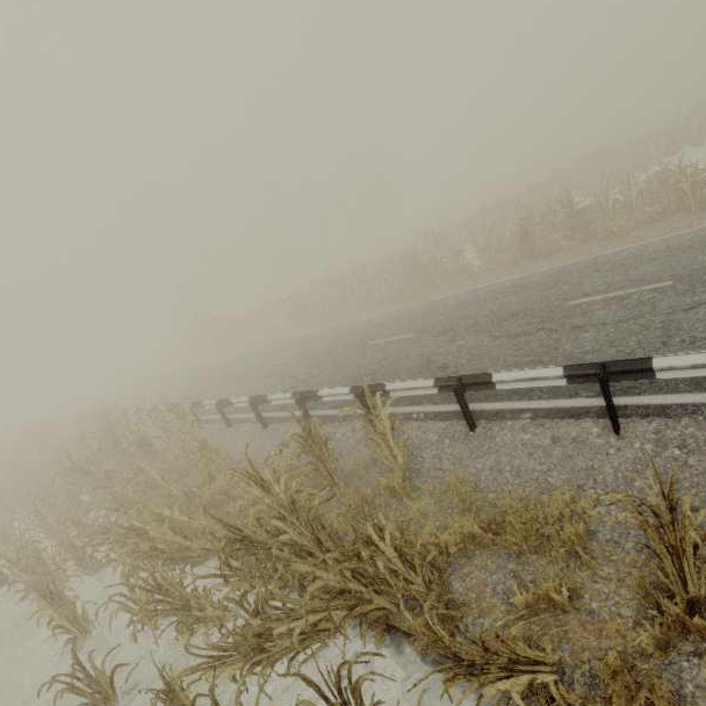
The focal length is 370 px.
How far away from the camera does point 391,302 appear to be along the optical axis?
56.1 ft

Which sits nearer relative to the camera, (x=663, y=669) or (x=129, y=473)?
(x=663, y=669)

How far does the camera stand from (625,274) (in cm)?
841

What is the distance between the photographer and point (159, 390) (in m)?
22.8

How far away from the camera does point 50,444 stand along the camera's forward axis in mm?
15772

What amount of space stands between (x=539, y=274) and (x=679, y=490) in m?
8.56

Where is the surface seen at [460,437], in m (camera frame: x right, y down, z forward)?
(1.78, 1.39, 6.24)

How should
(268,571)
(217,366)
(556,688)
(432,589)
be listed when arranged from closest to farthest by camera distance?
(556,688)
(432,589)
(268,571)
(217,366)

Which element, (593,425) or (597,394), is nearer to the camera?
(593,425)

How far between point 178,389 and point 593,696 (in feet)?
68.5

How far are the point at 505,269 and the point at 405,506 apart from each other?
11.2 meters

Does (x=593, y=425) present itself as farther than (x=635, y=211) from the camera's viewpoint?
No

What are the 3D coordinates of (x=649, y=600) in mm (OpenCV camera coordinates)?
(2409, 2013, 3093)

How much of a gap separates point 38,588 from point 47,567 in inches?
113

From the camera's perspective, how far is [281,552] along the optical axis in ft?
15.4

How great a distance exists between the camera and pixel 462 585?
401 centimetres

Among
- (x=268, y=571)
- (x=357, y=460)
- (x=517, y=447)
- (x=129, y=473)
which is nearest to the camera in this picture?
(x=268, y=571)

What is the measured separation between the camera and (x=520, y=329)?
825cm

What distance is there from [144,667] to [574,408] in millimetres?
7725

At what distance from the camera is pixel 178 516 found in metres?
6.50
